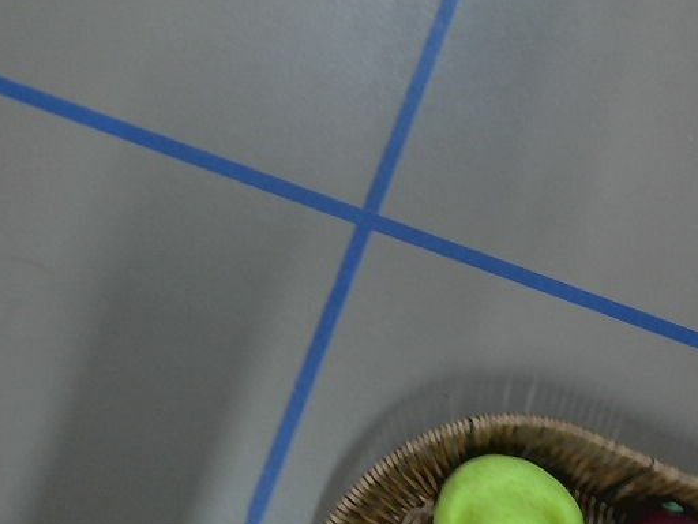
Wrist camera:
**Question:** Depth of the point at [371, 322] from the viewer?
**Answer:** about 37.2 cm

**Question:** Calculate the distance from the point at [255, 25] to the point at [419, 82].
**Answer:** about 10.4 cm

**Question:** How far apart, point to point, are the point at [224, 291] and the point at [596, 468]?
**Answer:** about 23.4 cm

